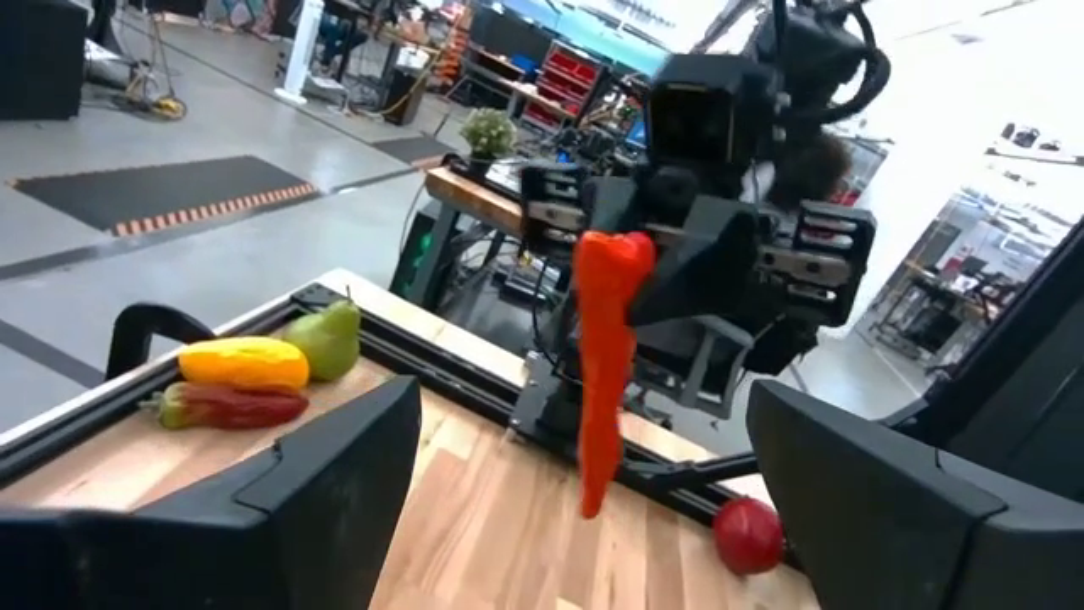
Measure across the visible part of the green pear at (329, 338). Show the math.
Real size ≈ 7.6 cm
Edge pixels: (308, 312), (352, 366)
Apparent size = √((352 − 308)² + (366 − 312)²) = 70 px
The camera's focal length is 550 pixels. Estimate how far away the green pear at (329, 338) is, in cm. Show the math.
Distance from the camera = focal length × real size / apparent size = 550 × 7.6 / 70 = 59.7 cm
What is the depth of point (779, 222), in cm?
29.3
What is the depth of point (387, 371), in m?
0.685
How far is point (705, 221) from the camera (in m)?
0.274
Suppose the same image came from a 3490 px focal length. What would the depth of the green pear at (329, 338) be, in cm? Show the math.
Distance from the camera = focal length × real size / apparent size = 3490 × 7.6 / 70 = 378.9 cm
